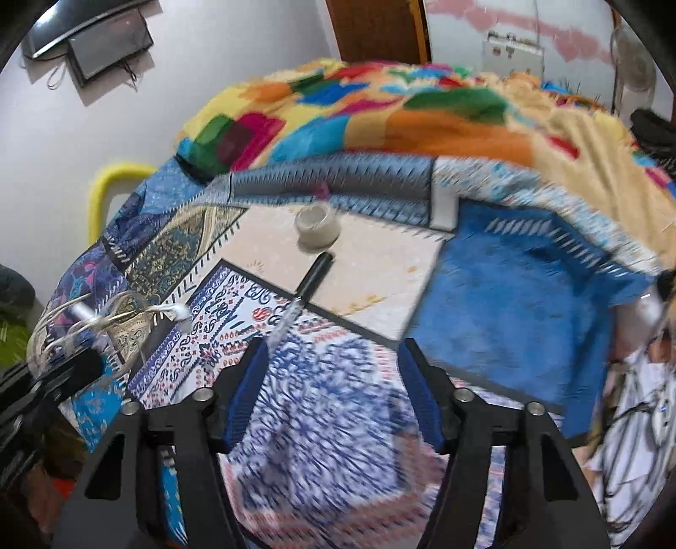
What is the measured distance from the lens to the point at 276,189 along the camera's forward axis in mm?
388

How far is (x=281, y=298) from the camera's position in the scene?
20.6 centimetres

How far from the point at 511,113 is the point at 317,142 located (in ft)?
0.934

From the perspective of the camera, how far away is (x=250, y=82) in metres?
0.557

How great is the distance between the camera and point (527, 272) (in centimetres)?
16.4

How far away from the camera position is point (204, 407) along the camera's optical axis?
68 millimetres

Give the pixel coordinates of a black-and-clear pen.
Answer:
(303, 291)

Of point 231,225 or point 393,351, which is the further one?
point 231,225

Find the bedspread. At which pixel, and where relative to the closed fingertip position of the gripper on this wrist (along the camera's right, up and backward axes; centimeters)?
[507,296], offset (12.8, 2.4, -2.9)

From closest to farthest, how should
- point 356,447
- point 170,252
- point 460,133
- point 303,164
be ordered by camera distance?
point 356,447 → point 460,133 → point 170,252 → point 303,164

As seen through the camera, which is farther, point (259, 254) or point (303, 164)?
point (303, 164)

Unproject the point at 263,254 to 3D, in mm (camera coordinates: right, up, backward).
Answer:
(-63, 24, -240)

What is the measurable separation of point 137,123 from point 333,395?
1343 mm

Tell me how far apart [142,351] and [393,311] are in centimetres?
24.2

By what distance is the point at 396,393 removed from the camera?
144 millimetres

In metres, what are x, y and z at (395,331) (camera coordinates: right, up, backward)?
(0.044, -0.034, -0.168)

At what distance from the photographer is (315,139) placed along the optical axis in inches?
12.75

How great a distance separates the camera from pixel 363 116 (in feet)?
0.913

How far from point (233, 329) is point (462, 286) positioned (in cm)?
18.0
